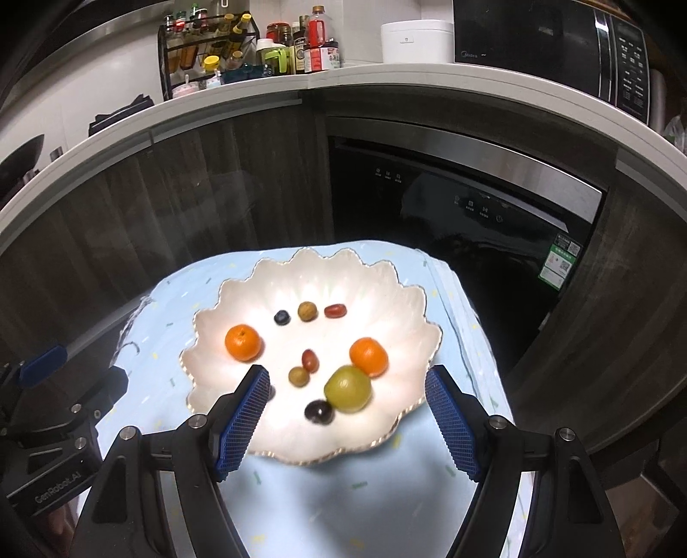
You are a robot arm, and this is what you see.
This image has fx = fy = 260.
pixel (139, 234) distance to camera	16.9 inches
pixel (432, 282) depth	15.7 inches
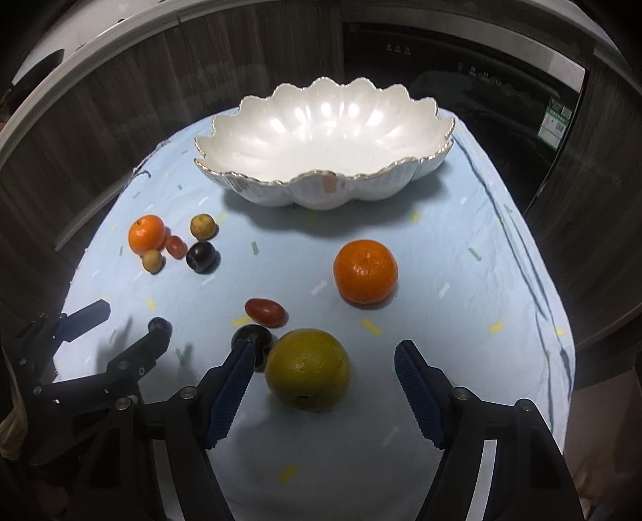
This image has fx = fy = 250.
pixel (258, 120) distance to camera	11.6 inches
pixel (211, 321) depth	6.9 inches
